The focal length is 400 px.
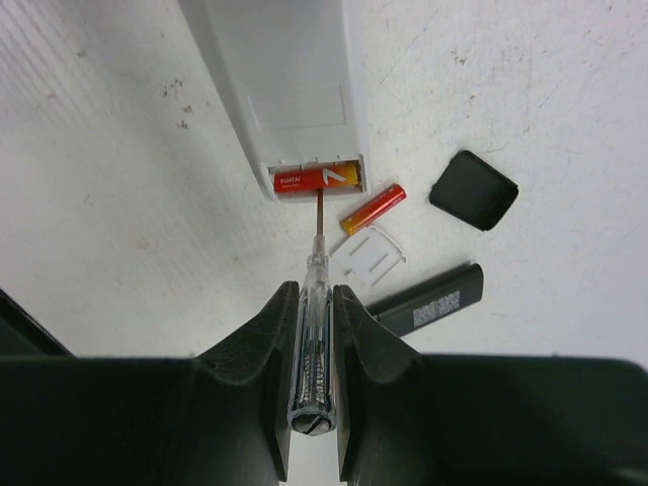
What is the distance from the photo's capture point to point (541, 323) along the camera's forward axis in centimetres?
41.0

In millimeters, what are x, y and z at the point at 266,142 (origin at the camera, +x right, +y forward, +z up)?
(-25, 181, 45)

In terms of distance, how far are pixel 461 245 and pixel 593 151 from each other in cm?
12.5

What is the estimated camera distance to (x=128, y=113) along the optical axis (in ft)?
0.57

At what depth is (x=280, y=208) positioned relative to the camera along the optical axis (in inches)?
8.92

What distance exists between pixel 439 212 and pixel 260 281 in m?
0.13

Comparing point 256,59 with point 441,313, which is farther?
point 441,313

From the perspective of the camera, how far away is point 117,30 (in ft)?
0.52

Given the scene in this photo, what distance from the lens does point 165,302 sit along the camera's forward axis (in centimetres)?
23.1

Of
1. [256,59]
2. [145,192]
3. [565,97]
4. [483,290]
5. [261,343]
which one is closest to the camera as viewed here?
[261,343]

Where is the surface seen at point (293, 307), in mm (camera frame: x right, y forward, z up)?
(-8, 117, -19)

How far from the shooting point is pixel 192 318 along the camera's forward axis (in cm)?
24.4

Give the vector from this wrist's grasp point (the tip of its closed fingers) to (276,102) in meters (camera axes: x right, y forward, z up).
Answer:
(-0.015, 0.013, 0.075)

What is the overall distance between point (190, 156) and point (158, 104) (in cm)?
2.7

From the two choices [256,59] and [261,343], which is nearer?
[261,343]

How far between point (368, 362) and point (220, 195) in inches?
6.12

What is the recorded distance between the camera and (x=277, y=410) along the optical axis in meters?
0.07

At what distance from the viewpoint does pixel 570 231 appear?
1.128 feet

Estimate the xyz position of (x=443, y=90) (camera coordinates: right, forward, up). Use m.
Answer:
(0.069, 0.225, 0.086)

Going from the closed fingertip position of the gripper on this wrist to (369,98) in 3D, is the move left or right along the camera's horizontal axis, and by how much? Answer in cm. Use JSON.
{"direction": "right", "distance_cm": 2.8}

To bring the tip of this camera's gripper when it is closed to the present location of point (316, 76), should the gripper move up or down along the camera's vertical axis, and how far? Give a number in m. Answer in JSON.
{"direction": "up", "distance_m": 0.082}

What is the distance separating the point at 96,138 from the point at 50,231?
0.05 m

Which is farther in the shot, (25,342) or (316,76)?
(25,342)

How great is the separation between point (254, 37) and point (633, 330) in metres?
0.59

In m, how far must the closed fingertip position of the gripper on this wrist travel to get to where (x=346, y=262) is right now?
0.12

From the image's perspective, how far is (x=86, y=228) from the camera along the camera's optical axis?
19.3 centimetres

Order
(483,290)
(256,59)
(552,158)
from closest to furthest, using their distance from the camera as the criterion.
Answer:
1. (256,59)
2. (552,158)
3. (483,290)
